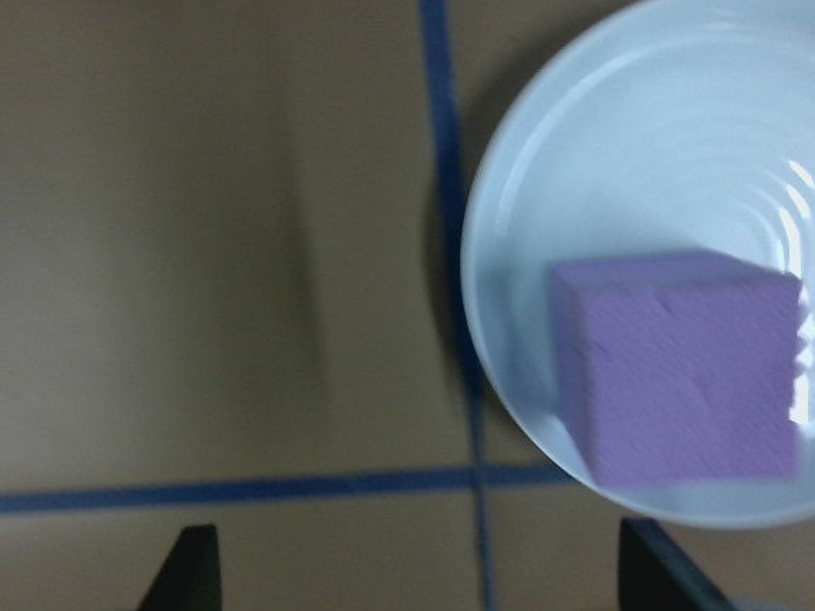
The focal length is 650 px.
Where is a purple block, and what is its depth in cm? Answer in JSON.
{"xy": [675, 342], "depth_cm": 22.2}
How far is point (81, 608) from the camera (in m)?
0.310
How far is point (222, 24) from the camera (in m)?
0.249
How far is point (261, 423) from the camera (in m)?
0.288
